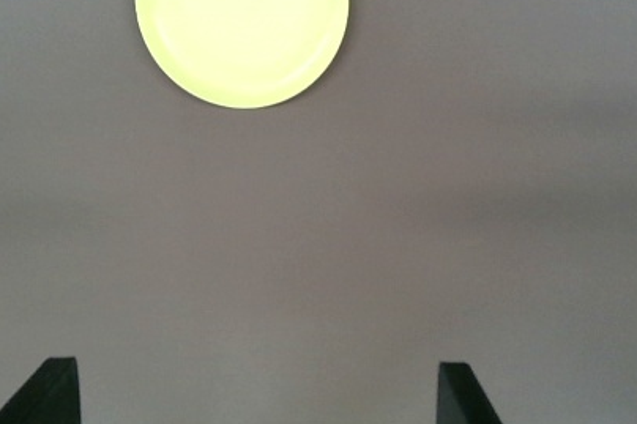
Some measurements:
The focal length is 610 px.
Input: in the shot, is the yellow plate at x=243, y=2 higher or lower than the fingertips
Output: In the shot, the yellow plate at x=243, y=2 appears higher than the fingertips.
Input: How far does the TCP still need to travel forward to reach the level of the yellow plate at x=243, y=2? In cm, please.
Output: Estimated 39.8 centimetres.
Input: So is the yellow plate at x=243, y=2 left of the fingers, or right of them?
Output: Confirmed: left.
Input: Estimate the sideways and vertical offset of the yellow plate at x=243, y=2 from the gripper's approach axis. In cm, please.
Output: It's 4.0 centimetres left and 15.1 centimetres up in the gripper's frame.
